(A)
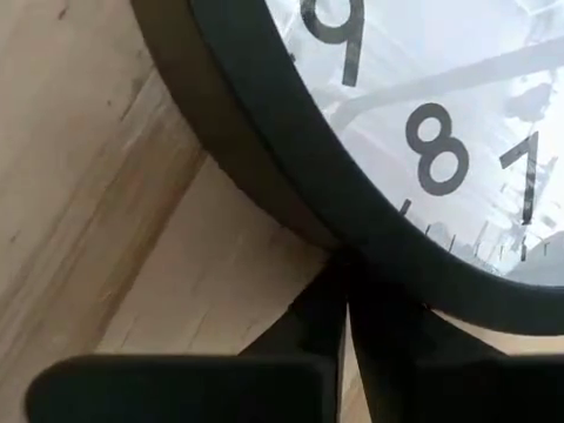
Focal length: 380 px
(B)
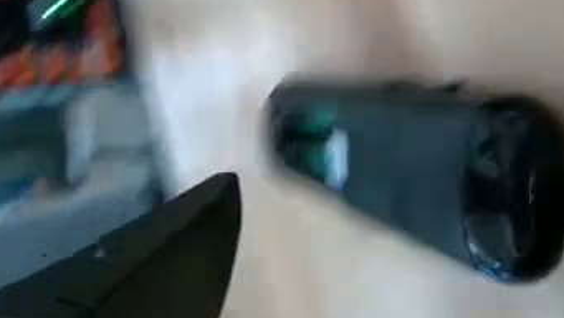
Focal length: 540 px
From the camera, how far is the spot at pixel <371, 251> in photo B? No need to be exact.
20 centimeters, roughly.
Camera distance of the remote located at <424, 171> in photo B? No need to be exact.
It's 13 centimeters away.
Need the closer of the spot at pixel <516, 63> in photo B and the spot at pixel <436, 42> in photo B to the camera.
The spot at pixel <516, 63> in photo B is closer to the camera.
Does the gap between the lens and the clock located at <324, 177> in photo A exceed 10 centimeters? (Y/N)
N.
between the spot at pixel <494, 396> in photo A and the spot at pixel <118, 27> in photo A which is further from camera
I'd go with the spot at pixel <118, 27> in photo A.
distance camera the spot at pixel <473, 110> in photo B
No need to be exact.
Depth: 11 centimeters.
